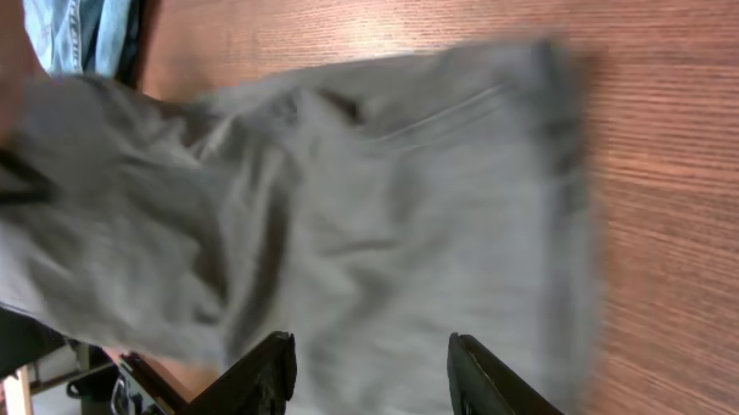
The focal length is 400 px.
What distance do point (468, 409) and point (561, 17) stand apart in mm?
184

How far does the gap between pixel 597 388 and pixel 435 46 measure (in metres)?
0.202

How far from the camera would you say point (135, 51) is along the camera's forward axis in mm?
451

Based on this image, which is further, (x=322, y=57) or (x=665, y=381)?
(x=322, y=57)

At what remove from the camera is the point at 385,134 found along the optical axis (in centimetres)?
24.9

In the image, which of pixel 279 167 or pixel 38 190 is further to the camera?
pixel 38 190

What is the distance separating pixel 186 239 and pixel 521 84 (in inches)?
11.93

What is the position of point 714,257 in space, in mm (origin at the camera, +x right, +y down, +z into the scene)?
(144, 21, 163)

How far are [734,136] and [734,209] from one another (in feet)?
0.096

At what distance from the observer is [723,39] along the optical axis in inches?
6.06

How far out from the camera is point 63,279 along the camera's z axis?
1.125 feet

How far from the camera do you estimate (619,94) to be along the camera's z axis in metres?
0.177

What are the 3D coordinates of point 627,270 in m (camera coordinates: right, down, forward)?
(0.120, 0.030, 0.182)

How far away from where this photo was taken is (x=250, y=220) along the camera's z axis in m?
0.334

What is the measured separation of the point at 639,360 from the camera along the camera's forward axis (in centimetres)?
18.3

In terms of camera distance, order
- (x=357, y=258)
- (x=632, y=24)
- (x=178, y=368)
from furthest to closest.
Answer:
1. (x=178, y=368)
2. (x=357, y=258)
3. (x=632, y=24)

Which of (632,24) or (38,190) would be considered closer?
(632,24)

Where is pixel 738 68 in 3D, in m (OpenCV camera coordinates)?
(0.144, -0.054, 0.152)

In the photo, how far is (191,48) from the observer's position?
1.267 feet

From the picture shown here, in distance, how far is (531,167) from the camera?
0.658 feet

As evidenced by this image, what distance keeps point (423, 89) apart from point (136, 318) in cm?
32.3

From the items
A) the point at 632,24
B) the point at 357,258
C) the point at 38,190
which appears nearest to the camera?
the point at 632,24

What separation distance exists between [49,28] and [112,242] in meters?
0.289
